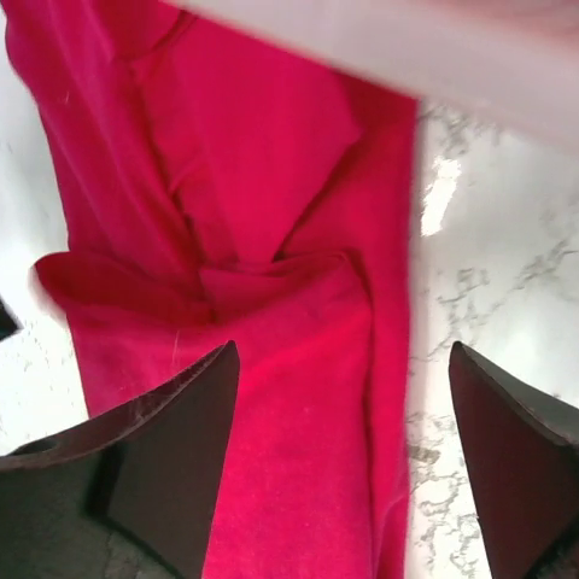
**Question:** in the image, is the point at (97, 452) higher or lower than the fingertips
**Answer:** lower

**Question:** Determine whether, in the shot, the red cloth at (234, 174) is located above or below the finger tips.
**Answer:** above

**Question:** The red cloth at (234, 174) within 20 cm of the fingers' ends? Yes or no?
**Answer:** yes

